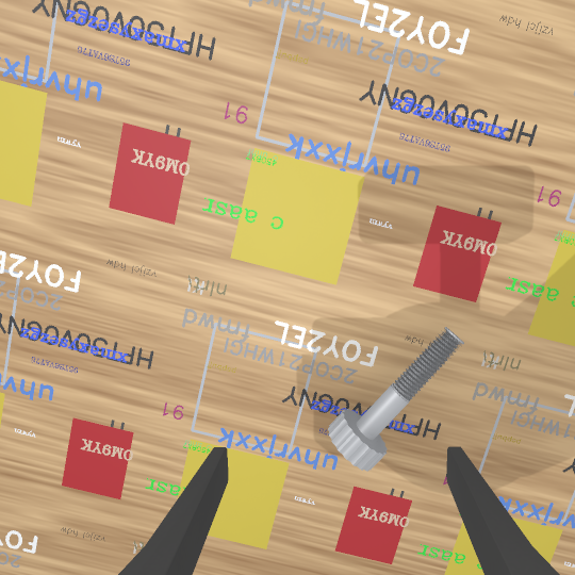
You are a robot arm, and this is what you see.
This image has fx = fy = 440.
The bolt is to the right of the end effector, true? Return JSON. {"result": true}
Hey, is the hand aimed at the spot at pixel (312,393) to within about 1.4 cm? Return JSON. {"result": false}
